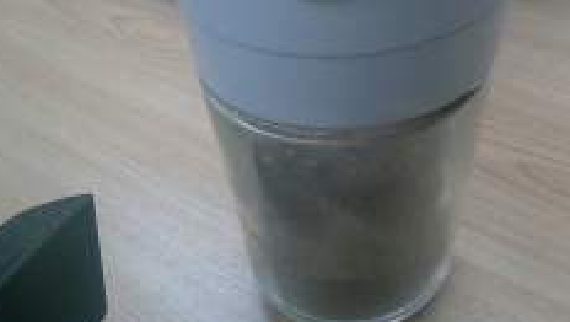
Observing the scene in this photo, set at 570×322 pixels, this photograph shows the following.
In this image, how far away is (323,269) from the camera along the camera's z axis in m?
0.12

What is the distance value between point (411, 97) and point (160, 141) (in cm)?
14.9

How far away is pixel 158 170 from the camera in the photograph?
20.4cm

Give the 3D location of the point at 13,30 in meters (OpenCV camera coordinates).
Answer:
(-0.146, -0.070, 0.294)

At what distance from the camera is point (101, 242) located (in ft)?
0.60

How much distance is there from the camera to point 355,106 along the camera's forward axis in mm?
84

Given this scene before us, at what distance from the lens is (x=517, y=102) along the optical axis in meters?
0.21

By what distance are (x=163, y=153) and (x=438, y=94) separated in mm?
144

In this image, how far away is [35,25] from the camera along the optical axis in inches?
11.66

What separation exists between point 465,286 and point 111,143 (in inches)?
5.71

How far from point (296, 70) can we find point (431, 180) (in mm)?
40

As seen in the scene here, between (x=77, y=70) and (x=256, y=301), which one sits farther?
(x=77, y=70)

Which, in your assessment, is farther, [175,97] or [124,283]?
[175,97]

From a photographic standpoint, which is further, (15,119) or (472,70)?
(15,119)

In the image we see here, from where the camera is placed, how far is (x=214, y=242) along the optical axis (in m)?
0.18

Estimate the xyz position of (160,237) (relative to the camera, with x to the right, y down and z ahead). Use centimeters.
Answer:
(-4.1, 2.6, 18.1)

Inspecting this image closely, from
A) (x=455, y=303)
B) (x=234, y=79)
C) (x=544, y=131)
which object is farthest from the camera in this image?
(x=544, y=131)

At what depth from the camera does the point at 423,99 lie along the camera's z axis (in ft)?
0.28

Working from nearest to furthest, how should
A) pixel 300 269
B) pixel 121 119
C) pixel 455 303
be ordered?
pixel 300 269
pixel 455 303
pixel 121 119

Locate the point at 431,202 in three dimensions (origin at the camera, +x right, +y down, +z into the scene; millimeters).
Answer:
(30, 9, 110)

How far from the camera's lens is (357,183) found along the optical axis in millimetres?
98

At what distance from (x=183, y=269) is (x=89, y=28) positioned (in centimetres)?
17.2

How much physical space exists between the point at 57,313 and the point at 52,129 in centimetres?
16.9
